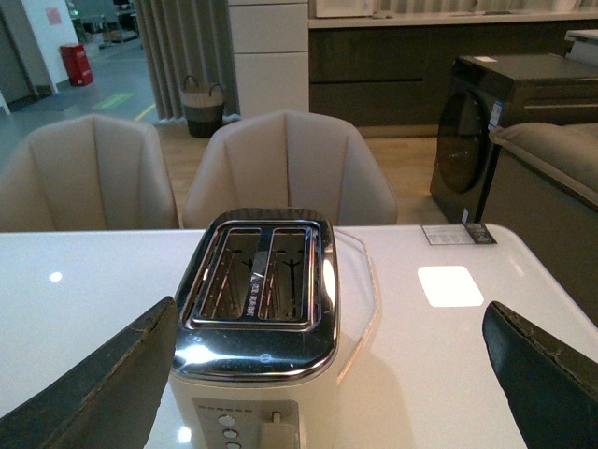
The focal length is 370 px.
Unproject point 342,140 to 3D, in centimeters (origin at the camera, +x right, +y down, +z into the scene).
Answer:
(10.4, -21.2, 89.7)

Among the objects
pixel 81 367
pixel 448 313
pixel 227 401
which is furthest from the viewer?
pixel 448 313

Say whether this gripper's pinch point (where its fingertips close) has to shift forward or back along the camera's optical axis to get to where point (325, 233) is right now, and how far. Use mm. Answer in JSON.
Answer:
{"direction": "forward", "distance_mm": 322}

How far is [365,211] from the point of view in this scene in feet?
2.889

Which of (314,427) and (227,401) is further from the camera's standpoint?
(314,427)

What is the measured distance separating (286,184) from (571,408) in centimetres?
88.9

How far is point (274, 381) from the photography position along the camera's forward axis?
0.895ft

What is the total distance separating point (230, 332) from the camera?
299 mm

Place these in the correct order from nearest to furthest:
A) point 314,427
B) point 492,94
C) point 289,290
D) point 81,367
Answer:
point 81,367 → point 314,427 → point 289,290 → point 492,94

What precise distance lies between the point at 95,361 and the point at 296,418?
10.27 inches

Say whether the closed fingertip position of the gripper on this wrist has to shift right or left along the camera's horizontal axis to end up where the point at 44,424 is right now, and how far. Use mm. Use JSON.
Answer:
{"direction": "left", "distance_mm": 49}

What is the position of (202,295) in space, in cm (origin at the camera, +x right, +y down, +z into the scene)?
(-8.9, 6.1, 34.1)

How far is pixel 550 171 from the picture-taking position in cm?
128.4

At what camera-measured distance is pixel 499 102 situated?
1.594 m

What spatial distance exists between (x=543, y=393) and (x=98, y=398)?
0.089m

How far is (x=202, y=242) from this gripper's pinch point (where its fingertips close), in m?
0.334

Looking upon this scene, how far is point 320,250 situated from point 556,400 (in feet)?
1.059

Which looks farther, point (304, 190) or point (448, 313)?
point (304, 190)

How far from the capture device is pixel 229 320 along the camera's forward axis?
31.1 cm

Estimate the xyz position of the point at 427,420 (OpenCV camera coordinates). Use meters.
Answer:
(0.150, 0.224, 0.432)

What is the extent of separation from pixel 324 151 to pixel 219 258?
0.580m

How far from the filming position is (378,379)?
477 mm

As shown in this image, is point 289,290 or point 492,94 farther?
point 492,94

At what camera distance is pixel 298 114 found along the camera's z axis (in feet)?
3.048

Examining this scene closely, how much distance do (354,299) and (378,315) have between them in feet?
0.154

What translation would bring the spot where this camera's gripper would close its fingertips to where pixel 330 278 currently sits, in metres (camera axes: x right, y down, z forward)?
(0.022, 0.025, 0.259)

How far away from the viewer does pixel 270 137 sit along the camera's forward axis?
91.4cm
